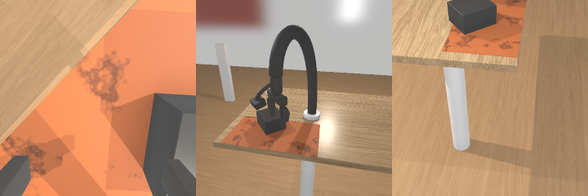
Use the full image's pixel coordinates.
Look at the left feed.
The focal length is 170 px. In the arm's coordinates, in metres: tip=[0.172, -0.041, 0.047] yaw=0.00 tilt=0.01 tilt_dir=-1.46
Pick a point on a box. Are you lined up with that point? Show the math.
Box: pixel (188, 140)
Spot straight below the gripper: (96, 114)
Offset right in the picture ≈ 0.073 m
Offset up in the picture ≈ 0.004 m
Picture right, in the arm's axes = (cos(yaw), sin(yaw)) = (cos(0.00), sin(0.00)) = (1.000, 0.000)
Picture up, in the arm's axes = (-sin(yaw), cos(yaw)) = (0.000, 1.000)
Move = offset right * picture right + offset up * picture up = 0.073 * (1.000, 0.000) + 0.004 * (0.000, 1.000) = (0.073, 0.004) m
Target = tip + move = (0.172, -0.041) + (0.073, 0.004) = (0.245, -0.037) m
Length of the move = sqrt(0.073^2 + 0.004^2) = 0.073 m
Lined up (within 0.02 m)? 0.073 >= 0.02, so no
